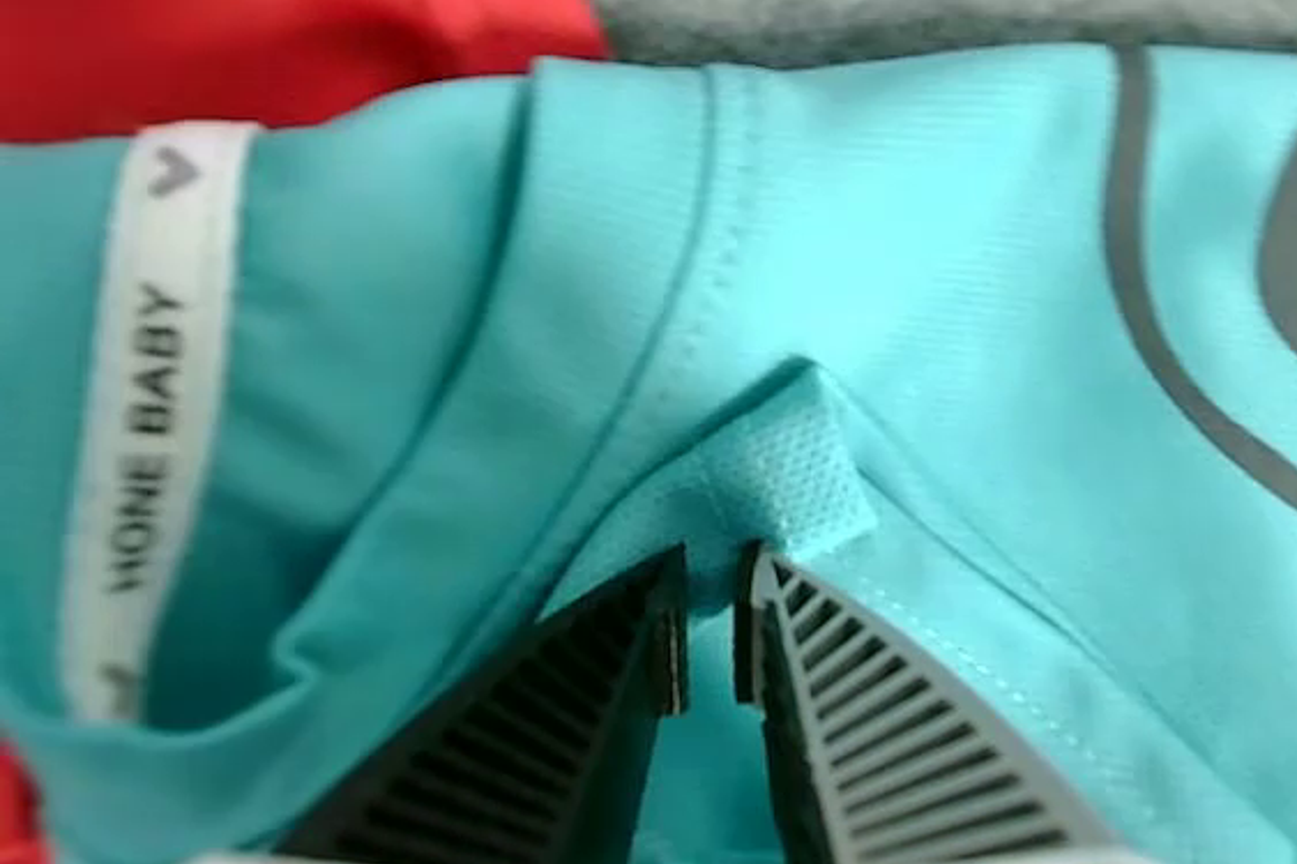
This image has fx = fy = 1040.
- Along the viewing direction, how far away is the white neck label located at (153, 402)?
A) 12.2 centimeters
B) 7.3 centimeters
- A
